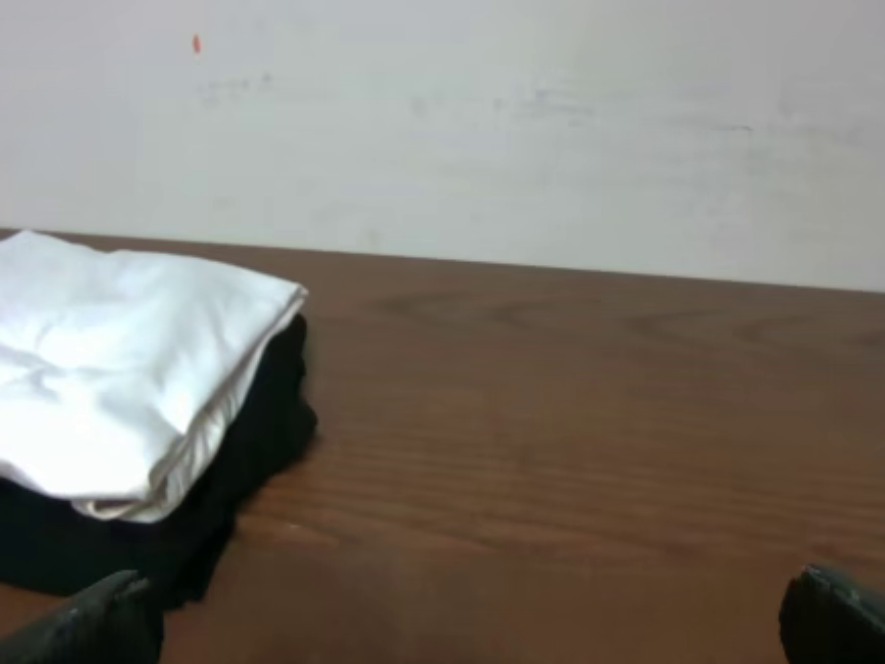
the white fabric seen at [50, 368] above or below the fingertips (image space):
above
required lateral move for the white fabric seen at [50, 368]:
left
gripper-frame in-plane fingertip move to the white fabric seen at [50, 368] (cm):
left 17.8, down 4.9
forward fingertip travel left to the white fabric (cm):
17.6
